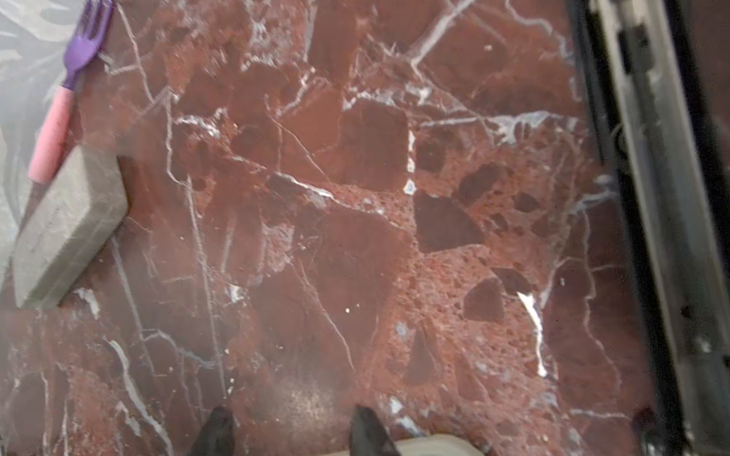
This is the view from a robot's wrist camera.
The Euclidean distance from the surface at 256,171 to the surface at 36,182 measures 0.37 m.
Measured from the camera, the closer of the surface at 36,182 and the surface at 293,38 is the surface at 293,38.
The image puts the surface at 153,184 at a depth of 0.28 m.
